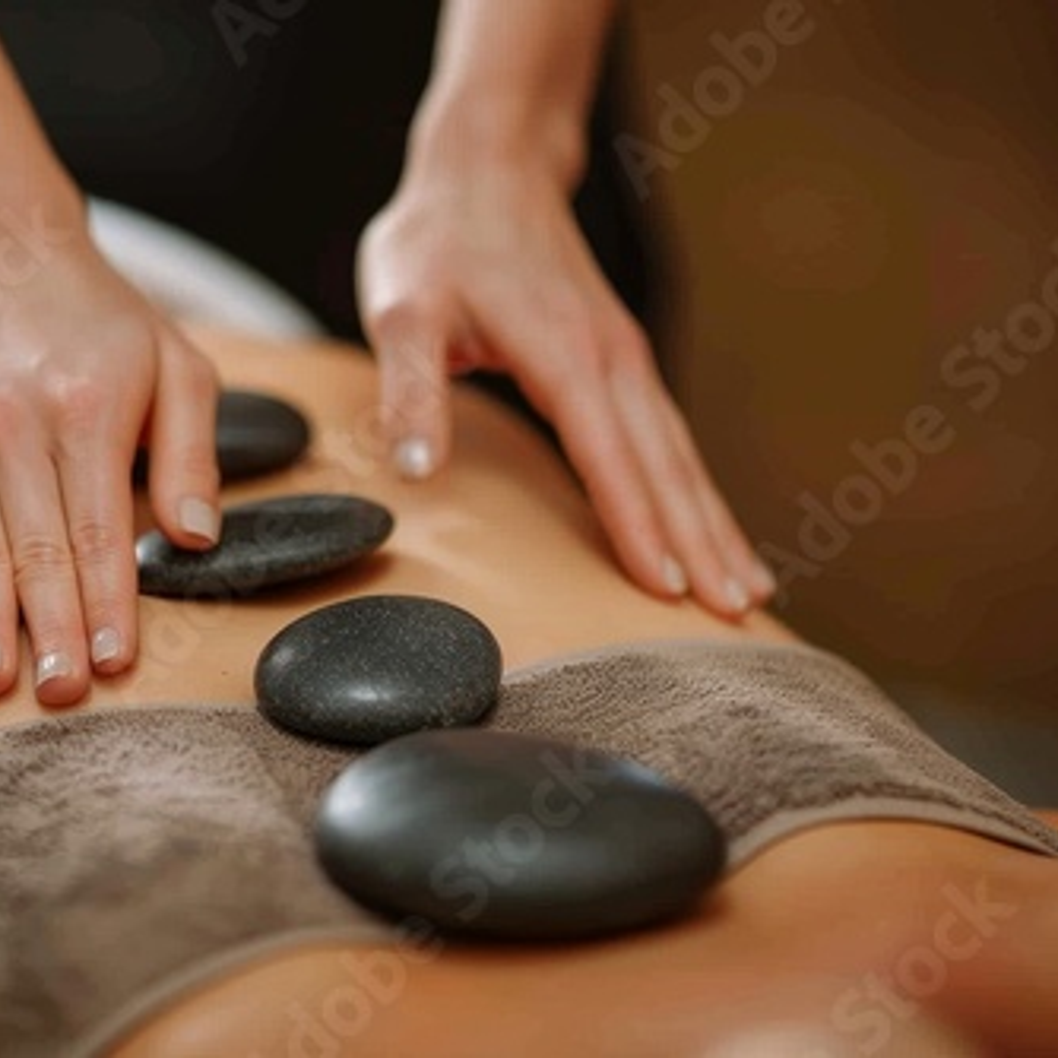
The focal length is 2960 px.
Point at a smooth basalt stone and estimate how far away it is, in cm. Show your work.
Location: (514, 837)
Endpoints: (318, 818), (723, 856)
Size in the image = √((723 - 318)² + (856 - 818)²) = 407 px
Physical size ≈ 8.3 cm
Distance from the camera = focal length · physical size / size in the image = 2960 · 8.3 / 407 = 60.4 cm
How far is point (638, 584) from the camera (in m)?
0.806
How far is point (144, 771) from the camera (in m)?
0.656
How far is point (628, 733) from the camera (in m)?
0.678
